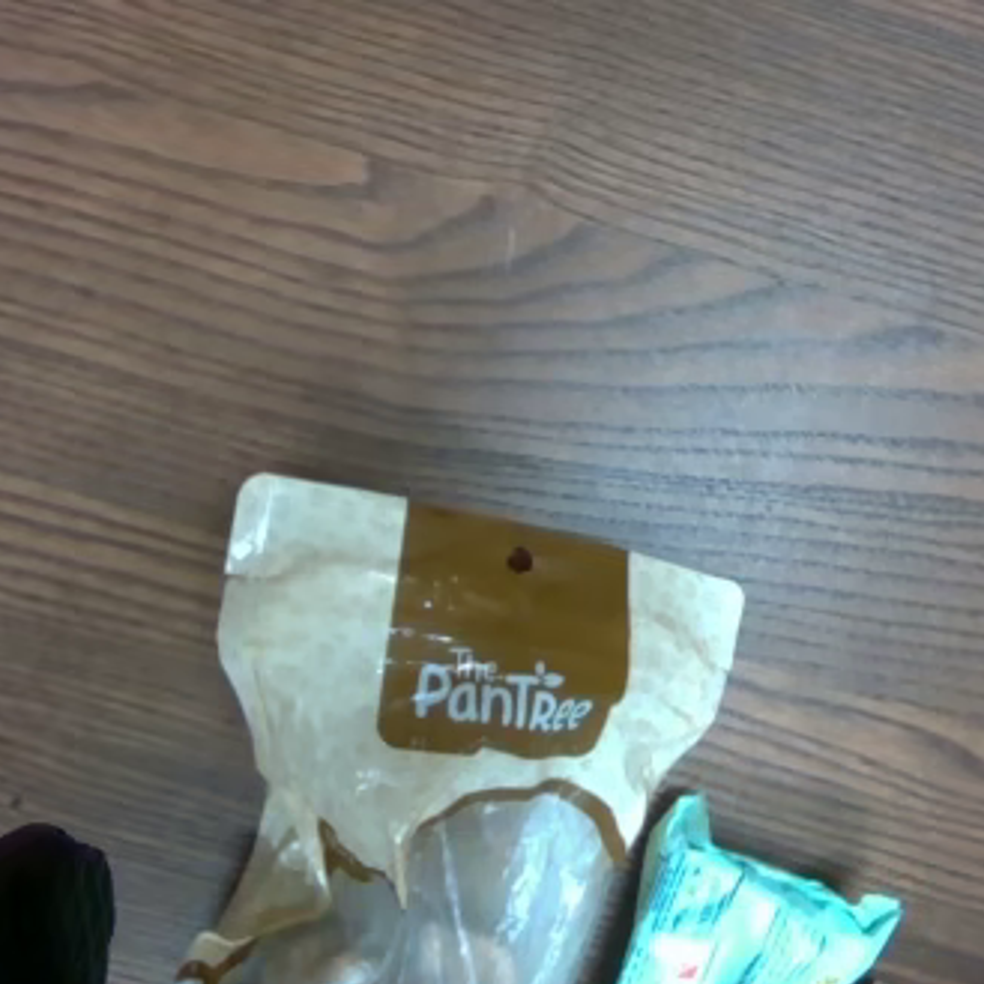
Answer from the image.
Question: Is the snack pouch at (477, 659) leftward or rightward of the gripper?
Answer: Left

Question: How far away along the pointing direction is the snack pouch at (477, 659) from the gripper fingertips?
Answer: 14.2 cm

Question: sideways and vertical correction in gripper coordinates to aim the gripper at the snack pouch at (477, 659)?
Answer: Left: 2.0 cm / down: 6.6 cm

